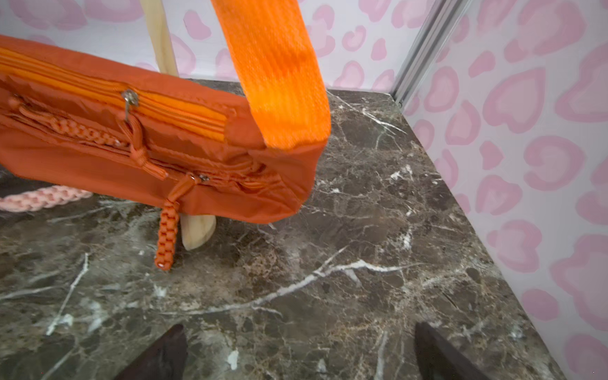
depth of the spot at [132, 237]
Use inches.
The spot at [132, 237] sits about 8.1 in away.
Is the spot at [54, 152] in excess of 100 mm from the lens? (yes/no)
Yes
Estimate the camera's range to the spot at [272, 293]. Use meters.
About 0.206 m.
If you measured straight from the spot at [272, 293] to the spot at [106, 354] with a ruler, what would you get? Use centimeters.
About 12.2 cm.
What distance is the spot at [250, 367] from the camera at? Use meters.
Maybe 0.174 m.
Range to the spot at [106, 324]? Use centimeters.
It's about 16.9 cm away.
